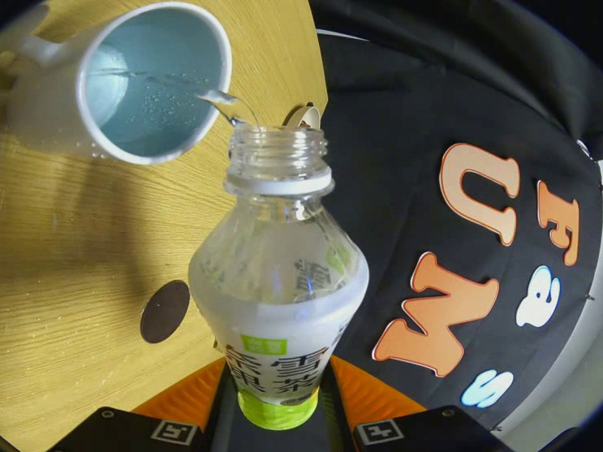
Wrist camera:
The point at (136, 397) to the point at (88, 262), how far (cm)? Tell me briefly.

Around 29.5 cm.

How far away does the point at (136, 397) sit from the point where this was shot (cm)? Tell me briefly.

Roughly 26.7 cm.

How far away from the viewer does the point at (111, 319) sit (cm)? Tell me briefly.

It's 20.8 cm away.

what depth is the point at (88, 262) at
Answer in cm. Tell me briefly.

Around 16.9 cm.

